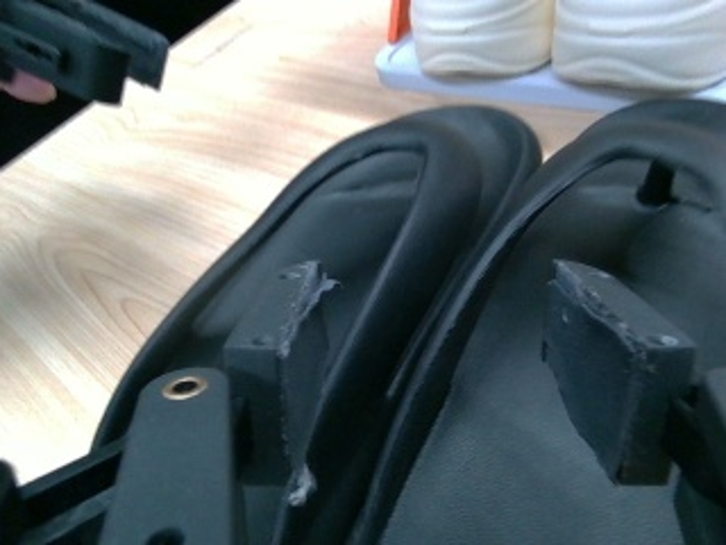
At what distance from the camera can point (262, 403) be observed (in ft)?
0.231

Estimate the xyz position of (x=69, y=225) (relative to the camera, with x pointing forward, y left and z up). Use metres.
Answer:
(0.339, 0.194, 0.031)

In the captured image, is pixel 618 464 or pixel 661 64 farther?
pixel 661 64

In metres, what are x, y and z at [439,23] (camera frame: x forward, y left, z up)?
(0.254, -0.040, 0.130)

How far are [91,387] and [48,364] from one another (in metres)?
0.038

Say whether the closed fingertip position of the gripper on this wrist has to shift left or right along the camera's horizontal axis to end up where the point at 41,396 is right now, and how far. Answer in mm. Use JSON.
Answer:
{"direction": "left", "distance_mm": 168}

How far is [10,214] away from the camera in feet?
1.239

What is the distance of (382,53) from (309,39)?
109 millimetres

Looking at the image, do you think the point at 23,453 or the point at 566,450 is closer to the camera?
the point at 566,450

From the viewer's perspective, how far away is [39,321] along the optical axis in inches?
11.12

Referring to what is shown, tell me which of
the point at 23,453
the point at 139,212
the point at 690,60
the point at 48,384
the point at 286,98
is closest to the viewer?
the point at 690,60

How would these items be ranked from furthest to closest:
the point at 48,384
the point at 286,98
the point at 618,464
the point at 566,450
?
the point at 286,98 → the point at 48,384 → the point at 566,450 → the point at 618,464

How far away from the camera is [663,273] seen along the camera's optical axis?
16.2 centimetres

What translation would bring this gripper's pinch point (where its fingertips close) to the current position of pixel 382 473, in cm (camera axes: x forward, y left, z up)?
(3.8, 1.0, -5.5)

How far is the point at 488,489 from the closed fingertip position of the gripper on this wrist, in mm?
68

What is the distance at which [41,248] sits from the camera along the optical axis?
33.1 centimetres

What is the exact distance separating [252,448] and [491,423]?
106mm

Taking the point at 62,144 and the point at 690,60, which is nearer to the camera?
the point at 690,60

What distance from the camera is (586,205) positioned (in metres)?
0.187

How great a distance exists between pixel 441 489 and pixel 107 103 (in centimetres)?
18.8

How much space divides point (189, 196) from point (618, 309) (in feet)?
0.943

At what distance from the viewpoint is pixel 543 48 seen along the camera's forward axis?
25.5 centimetres

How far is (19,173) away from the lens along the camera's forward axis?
42.1 cm

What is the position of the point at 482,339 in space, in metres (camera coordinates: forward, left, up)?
(0.175, -0.043, -0.024)

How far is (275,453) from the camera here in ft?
0.234

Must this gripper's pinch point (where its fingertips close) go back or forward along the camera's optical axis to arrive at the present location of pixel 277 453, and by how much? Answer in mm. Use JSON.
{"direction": "back", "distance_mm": 40}

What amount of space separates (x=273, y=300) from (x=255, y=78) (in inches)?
14.23
